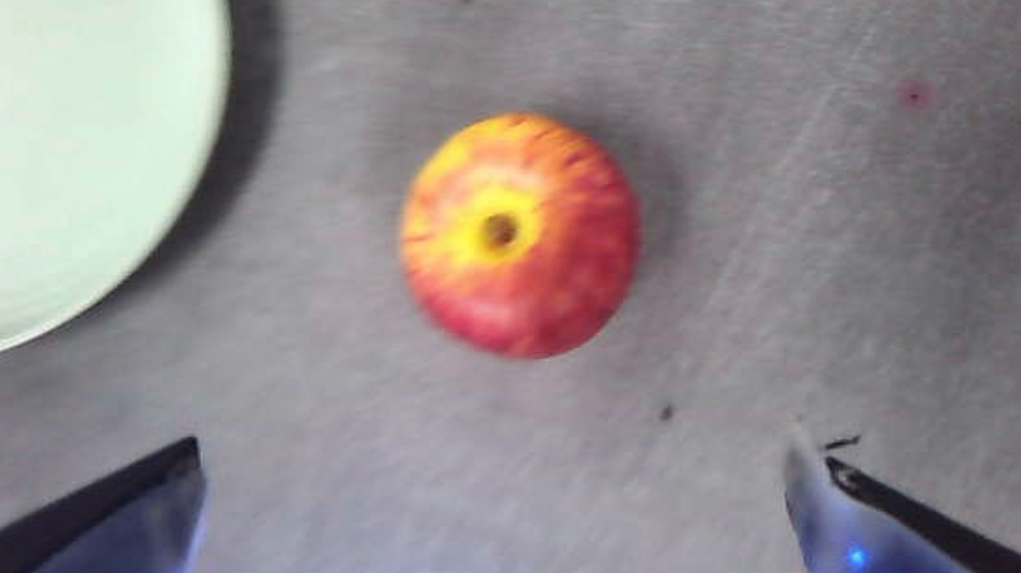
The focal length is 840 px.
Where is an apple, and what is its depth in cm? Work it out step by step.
Position in the image: (519, 229)
Edges: (413, 182), (628, 289)
Span in pixels = sqrt((628 - 413)^2 + (289 - 182)^2) = 240 px
Actual span: about 6.9 cm
Depth = focal length * actual span / span in pixels = 840 * 6.9 / 240 = 24.1 cm
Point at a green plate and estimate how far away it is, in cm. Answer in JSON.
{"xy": [66, 13], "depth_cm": 32.4}
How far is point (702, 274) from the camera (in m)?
0.284
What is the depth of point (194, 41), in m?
0.305
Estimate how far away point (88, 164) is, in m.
0.313
